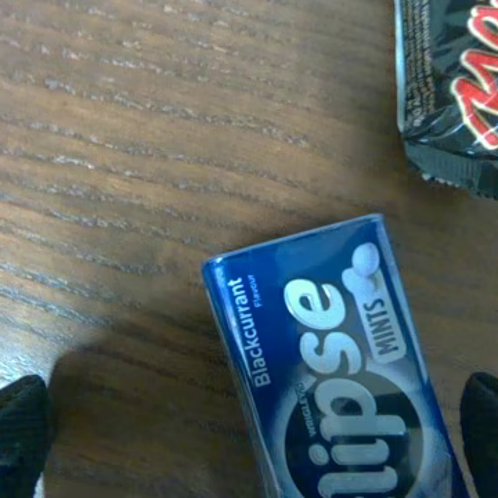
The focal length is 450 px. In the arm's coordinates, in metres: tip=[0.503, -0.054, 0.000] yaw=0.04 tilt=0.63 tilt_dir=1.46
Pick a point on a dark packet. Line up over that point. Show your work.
Dark packet: at (457, 35)
Where the gripper would land: (248, 411)
Gap right in the picture ≈ 0.047 m
Gap up in the picture ≈ 0.084 m
Picture right, in the arm's axes = (cos(yaw), sin(yaw)) = (cos(0.04), sin(0.04)) = (0.999, 0.040)
Picture up, in the arm's axes = (-sin(yaw), cos(yaw)) = (-0.040, 0.999)
Move = gap right * picture right + gap up * picture up = 0.047 * (0.999, 0.040) + 0.084 * (-0.040, 0.999) = (0.044, 0.086) m
Goal = tip + move = (0.503, -0.054) + (0.044, 0.086) = (0.547, 0.032) m
Length of the move = sqrt(0.044^2 + 0.086^2) = 0.097 m
Lined up before moving (within 0.02 m)? 0.097 >= 0.02, so no
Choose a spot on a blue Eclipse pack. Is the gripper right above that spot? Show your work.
Blue Eclipse pack: at (303, 289)
Where the gripper would land: (248, 411)
Gap right in the picture ≈ 0.009 m
Gap up in the picture ≈ 0.025 m
Picture right, in the arm's axes = (cos(yaw), sin(yaw)) = (cos(0.04), sin(0.04)) = (0.999, 0.040)
Picture up, in the arm's axes = (-sin(yaw), cos(yaw)) = (-0.040, 0.999)
Move = gap right * picture right + gap up * picture up = 0.009 * (0.999, 0.040) + 0.025 * (-0.040, 0.999) = (0.008, 0.025) m
Goal = tip + move = (0.503, -0.054) + (0.008, 0.025) = (0.511, -0.029) m
Length of the move = sqrt(0.008^2 + 0.025^2) = 0.026 m
Lined up (within 0.02 m)? 0.026 >= 0.02, so no
